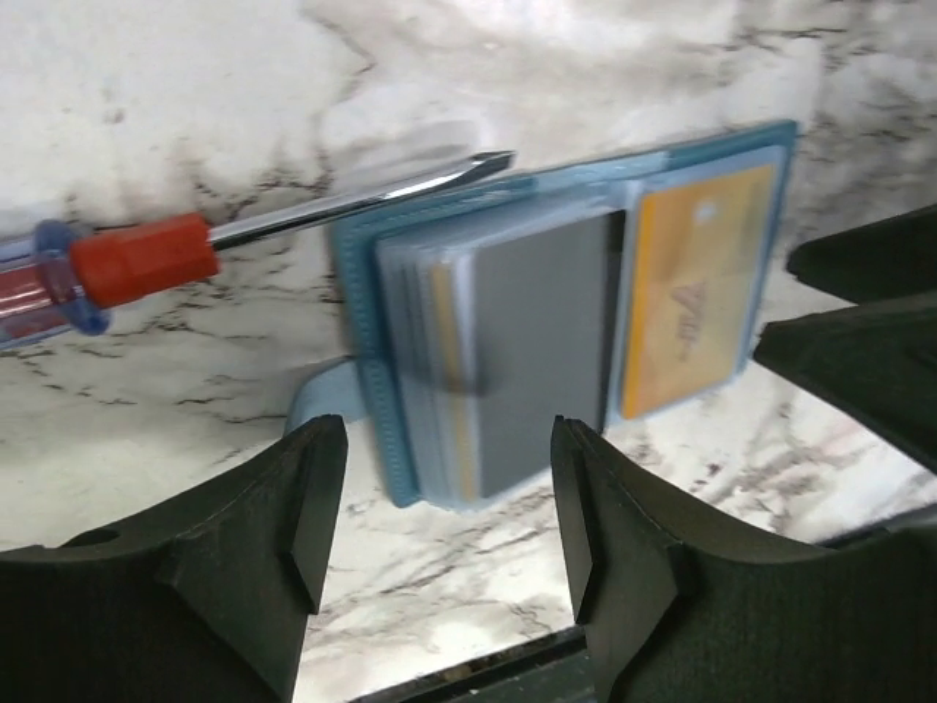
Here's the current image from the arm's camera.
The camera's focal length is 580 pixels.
Query: Which way, right or left in the image, would the golden-orange credit card at (696, 293) be shoved if the screwdriver at (147, 257) were pushed straight into it?
[a] left
[b] right
Result: b
Query: If a sideways scanning beam hits the screwdriver at (147, 257) after the golden-orange credit card at (696, 293), is it travelling toward the right or left?
[a] right
[b] left
Result: b
Query: Would a student be correct in claiming the camera is closer to the golden-orange credit card at (696, 293) than to the screwdriver at (147, 257)?
[a] no
[b] yes
Result: a
